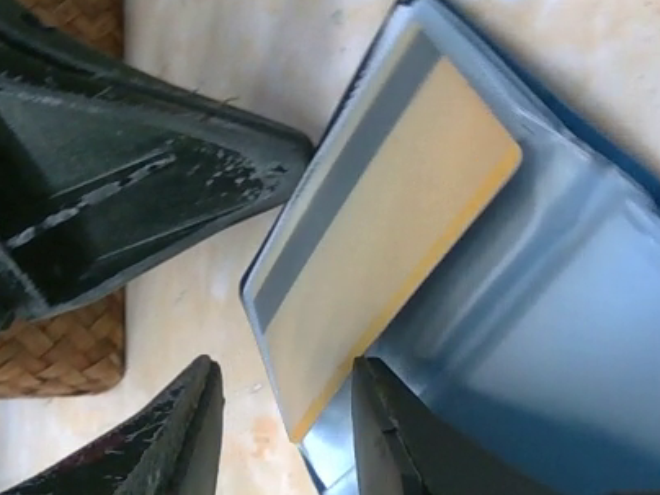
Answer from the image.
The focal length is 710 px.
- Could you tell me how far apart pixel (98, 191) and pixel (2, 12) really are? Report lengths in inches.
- 2.0 inches.
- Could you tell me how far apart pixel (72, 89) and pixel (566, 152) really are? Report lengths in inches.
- 4.3 inches.
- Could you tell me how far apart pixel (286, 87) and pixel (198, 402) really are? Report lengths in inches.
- 4.9 inches.
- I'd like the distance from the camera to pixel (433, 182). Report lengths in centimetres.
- 14.6 centimetres.
